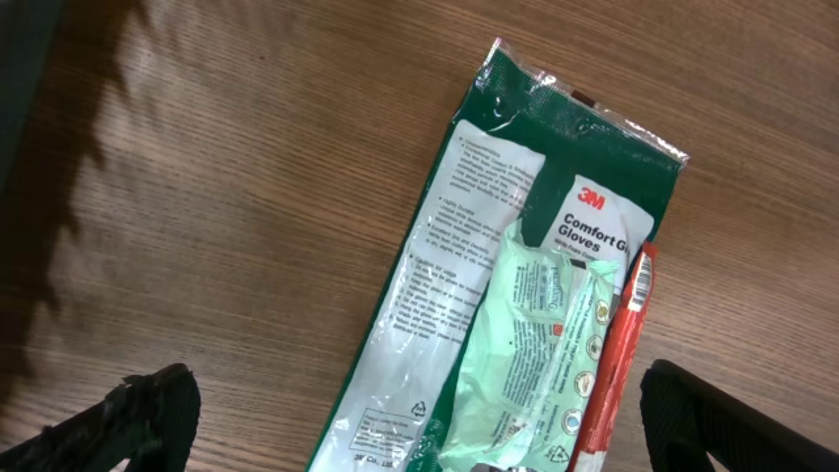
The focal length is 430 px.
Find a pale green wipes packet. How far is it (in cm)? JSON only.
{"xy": [528, 367], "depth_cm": 20.0}
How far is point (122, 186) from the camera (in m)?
0.209
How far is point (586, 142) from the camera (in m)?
0.238
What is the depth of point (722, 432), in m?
0.068
